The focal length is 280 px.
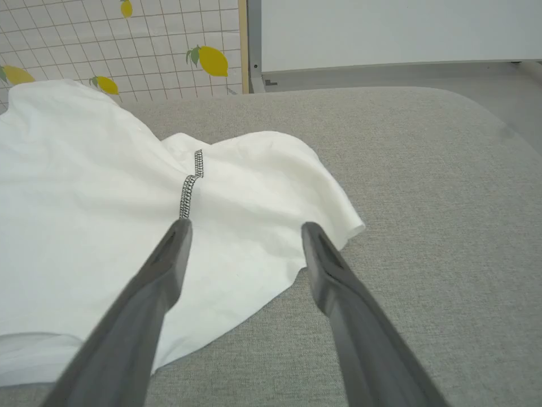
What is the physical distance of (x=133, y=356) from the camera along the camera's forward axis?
59mm

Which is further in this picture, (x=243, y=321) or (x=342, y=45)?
(x=342, y=45)

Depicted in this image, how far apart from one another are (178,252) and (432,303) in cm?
19.3

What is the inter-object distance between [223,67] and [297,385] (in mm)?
838

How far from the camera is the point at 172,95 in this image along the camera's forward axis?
0.854 metres

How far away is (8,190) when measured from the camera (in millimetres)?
240

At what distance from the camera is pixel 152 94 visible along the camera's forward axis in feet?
2.756

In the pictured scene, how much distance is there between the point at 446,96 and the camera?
414 millimetres

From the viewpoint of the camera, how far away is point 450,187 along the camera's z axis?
28.3cm

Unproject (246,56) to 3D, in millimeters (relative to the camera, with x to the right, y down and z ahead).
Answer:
(-70, -426, 798)

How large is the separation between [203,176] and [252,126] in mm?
121

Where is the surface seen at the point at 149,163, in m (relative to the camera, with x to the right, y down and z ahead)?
(-0.110, -0.037, 0.243)

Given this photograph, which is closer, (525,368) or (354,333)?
(354,333)

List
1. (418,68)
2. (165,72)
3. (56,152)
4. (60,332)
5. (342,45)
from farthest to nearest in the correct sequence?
(418,68), (342,45), (165,72), (56,152), (60,332)

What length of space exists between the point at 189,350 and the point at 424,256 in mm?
187

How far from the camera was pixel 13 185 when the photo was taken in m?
0.243

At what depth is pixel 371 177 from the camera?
0.281 meters

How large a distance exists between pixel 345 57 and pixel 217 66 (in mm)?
492

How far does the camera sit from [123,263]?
20.3 cm

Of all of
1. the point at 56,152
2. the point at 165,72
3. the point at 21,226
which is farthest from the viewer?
the point at 165,72

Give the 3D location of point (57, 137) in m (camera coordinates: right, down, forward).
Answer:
(-0.234, -0.073, 0.278)

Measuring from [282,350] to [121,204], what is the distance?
0.173 metres
